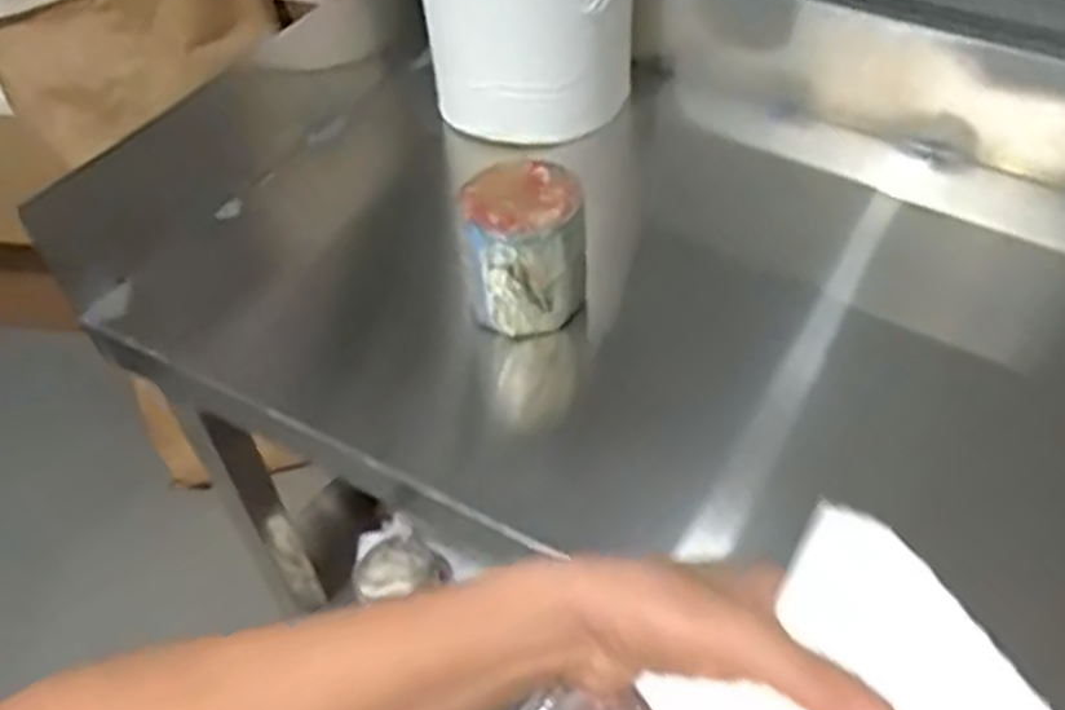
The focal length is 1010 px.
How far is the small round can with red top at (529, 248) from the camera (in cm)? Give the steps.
Endpoints: (521, 158), (521, 339)
True size ≈ 12.9 cm
Apparent size = 339 − 158 = 181 px
Depth = focal length × true size / apparent size = 1010 × 12.9 / 181 = 72.0 cm
